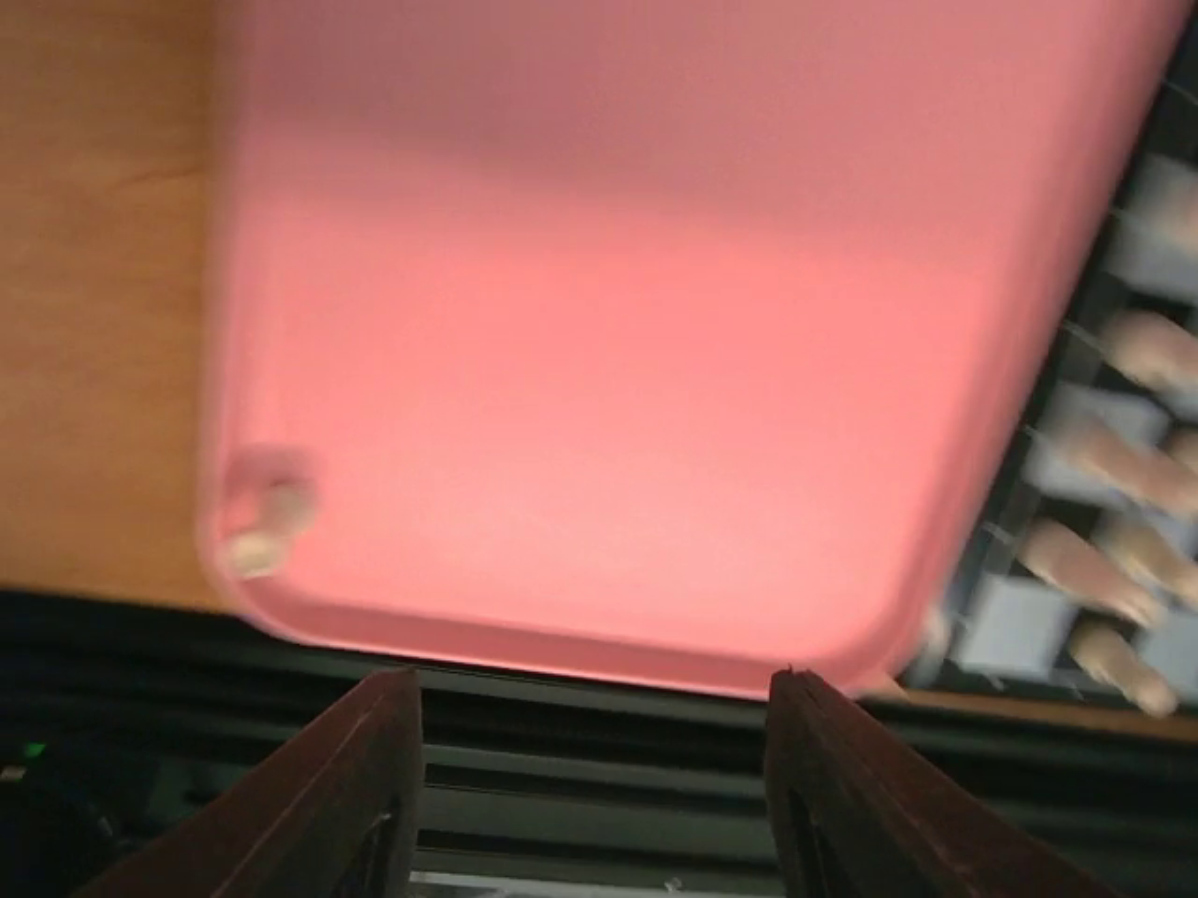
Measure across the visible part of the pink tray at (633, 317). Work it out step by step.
Actual span ~ 23.4 cm
Edges: (212, 347), (1041, 347)
Apparent span = 1041 - 212 = 829 px
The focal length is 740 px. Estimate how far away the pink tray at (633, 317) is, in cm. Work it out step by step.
Depth = focal length * actual span / apparent span = 740 * 23.4 / 829 = 20.9 cm
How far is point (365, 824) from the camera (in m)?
0.08
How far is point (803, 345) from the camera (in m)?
0.21
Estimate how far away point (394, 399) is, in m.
0.20
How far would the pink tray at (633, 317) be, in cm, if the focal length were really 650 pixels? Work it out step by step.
Depth = focal length * actual span / apparent span = 650 * 23.4 / 829 = 18.3 cm
